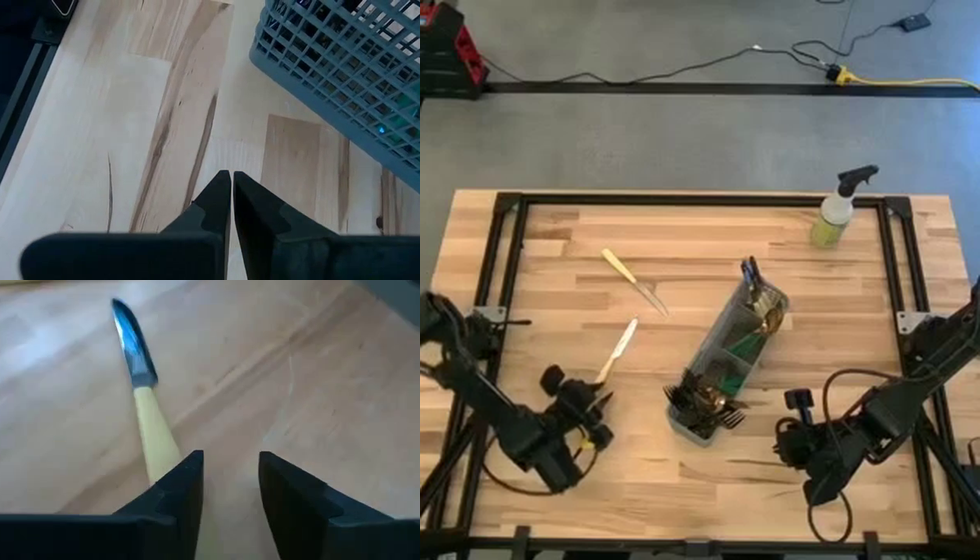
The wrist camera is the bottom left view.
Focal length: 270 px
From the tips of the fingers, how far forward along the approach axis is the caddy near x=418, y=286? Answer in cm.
9.8
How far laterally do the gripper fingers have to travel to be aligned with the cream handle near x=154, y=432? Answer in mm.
33 left
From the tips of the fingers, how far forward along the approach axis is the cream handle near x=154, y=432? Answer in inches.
1.1
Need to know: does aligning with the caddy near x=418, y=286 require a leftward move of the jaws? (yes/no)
no
